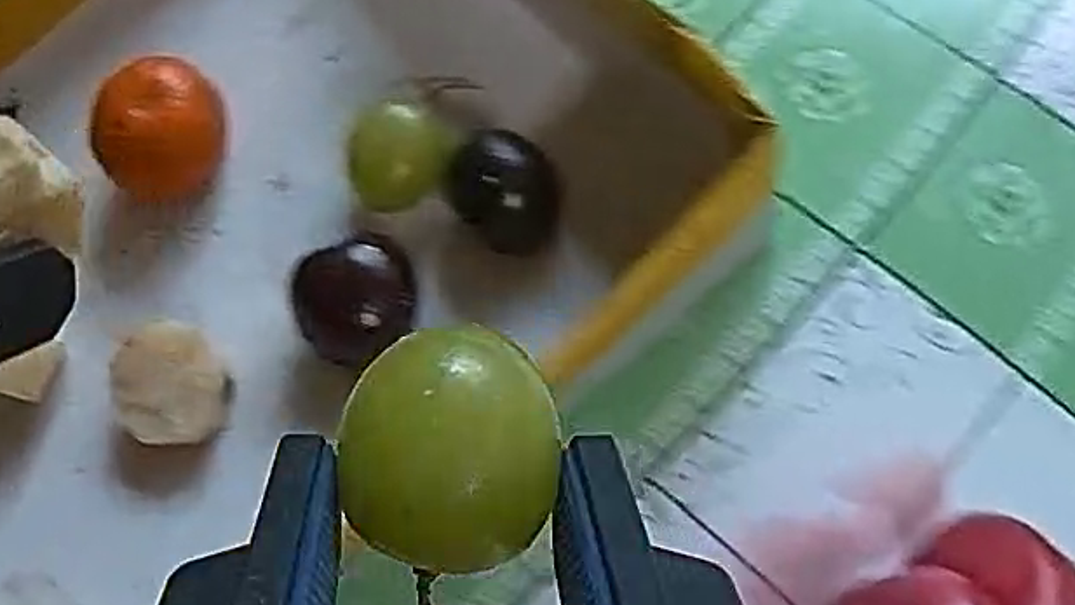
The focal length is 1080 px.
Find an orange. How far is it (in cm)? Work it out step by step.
Pixel: (159, 114)
Opposite edges: (157, 56), (157, 201)
Size in the image = 201 - 56 = 145 px
Physical size ≈ 3.6 cm
Distance = focal length × physical size / size in the image = 1080 × 3.6 / 145 = 26.8 cm
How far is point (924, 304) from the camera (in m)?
0.212
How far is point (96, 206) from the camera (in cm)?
28.6
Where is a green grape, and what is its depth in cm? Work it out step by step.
Pixel: (450, 428)
Opposite edges: (449, 326), (449, 572)
Size in the image = 572 - 326 = 246 px
Physical size ≈ 2.7 cm
Distance = focal length × physical size / size in the image = 1080 × 2.7 / 246 = 11.9 cm
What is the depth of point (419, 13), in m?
0.283
